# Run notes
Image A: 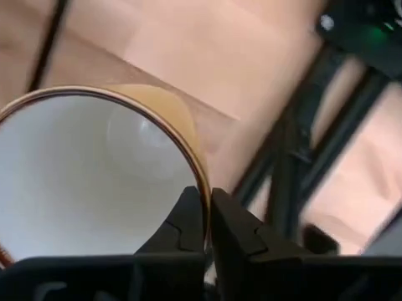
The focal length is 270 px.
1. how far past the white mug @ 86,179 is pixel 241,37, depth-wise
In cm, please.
12.1 centimetres
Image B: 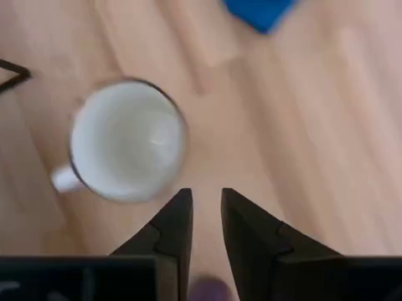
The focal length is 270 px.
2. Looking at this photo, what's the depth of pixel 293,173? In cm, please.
32.0 centimetres
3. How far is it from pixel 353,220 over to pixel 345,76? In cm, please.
16.4 centimetres
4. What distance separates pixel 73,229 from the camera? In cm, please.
33.8 centimetres
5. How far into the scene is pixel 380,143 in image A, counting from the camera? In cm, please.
31.5 centimetres
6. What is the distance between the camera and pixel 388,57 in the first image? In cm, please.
25.6 centimetres
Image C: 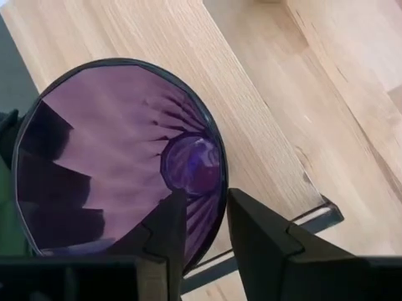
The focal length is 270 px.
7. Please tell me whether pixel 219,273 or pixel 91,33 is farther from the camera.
pixel 91,33
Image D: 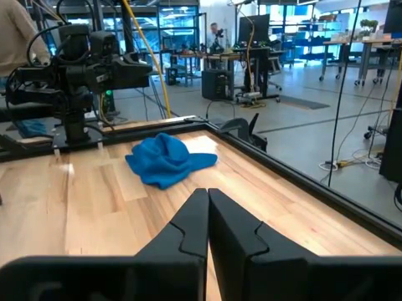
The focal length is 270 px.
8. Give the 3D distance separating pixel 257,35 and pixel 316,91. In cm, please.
166.6 centimetres
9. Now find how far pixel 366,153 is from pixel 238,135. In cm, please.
249.4 centimetres
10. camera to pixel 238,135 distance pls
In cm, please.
77.5 centimetres
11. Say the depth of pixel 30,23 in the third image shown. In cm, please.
29.6 centimetres
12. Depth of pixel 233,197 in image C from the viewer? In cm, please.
10.1 centimetres
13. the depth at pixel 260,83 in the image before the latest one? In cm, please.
38.7 centimetres
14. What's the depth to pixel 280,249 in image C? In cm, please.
6.4 centimetres
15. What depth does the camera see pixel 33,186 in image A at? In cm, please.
12.5 centimetres
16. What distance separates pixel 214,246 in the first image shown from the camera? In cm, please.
9.2 centimetres
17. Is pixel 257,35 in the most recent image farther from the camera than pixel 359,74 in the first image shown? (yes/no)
yes
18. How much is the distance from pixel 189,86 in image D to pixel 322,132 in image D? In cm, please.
315.4 centimetres
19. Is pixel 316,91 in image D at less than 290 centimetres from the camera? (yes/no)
no
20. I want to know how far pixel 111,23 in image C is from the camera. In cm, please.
27.6 centimetres
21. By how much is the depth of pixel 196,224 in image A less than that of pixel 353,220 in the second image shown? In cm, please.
24.4 centimetres
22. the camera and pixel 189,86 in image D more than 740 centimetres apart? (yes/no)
no
